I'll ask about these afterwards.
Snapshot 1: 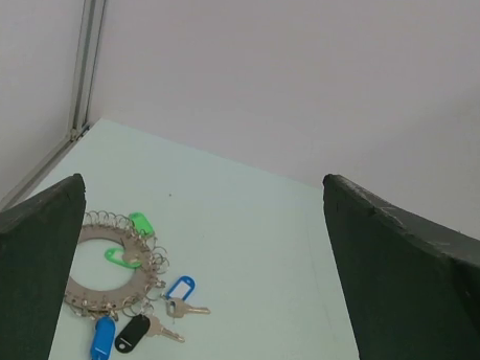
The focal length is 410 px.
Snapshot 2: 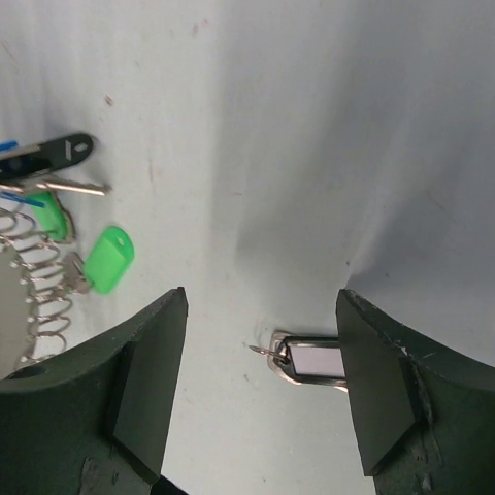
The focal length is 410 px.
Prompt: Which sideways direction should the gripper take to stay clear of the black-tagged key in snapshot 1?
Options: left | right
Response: right

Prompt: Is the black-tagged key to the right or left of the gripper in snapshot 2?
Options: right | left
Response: left

